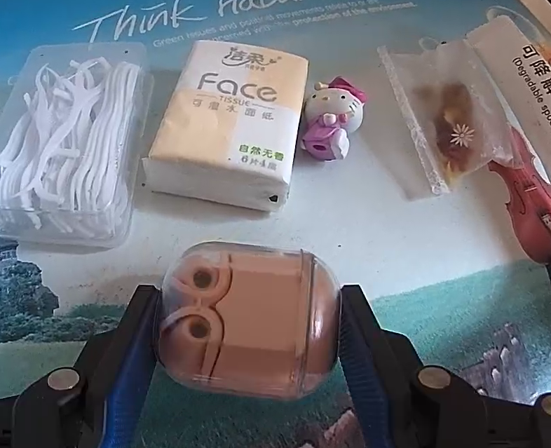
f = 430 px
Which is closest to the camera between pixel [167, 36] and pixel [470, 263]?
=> pixel [470, 263]
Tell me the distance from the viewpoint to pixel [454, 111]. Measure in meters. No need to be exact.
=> 0.17
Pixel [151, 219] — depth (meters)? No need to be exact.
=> 0.15
